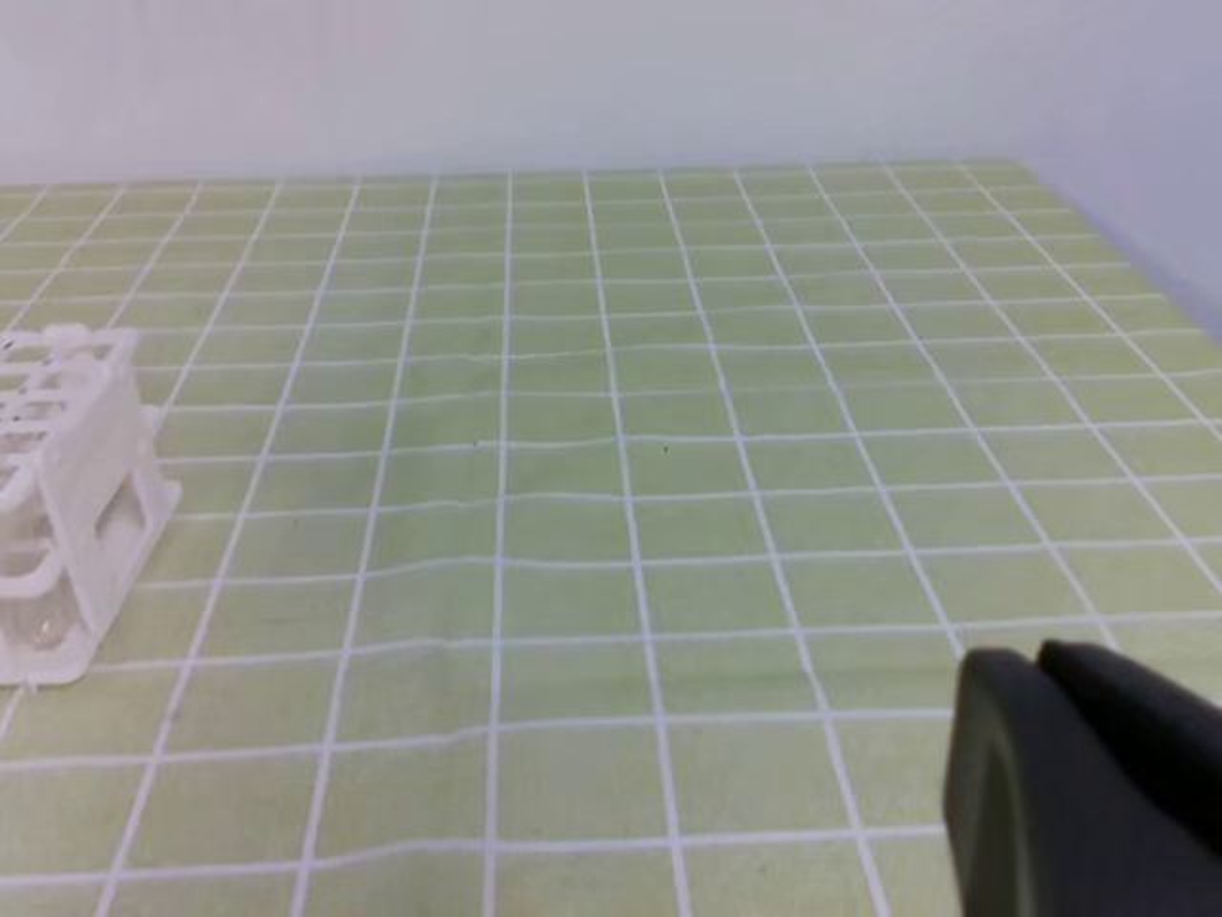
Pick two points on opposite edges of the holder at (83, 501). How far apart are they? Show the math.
True size ≈ 10.9 cm
Edges: (90, 329), (90, 661)
Size in the image = 661 - 329 = 332 px
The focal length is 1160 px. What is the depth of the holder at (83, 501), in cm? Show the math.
Distance = focal length · true size / size in the image = 1160 · 10.9 / 332 = 38.1 cm
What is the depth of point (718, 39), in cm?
71.8
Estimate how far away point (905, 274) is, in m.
0.608
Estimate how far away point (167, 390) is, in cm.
50.5
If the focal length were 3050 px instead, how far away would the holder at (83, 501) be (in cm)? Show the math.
Distance = focal length · true size / size in the image = 3050 · 10.9 / 332 = 100.1 cm
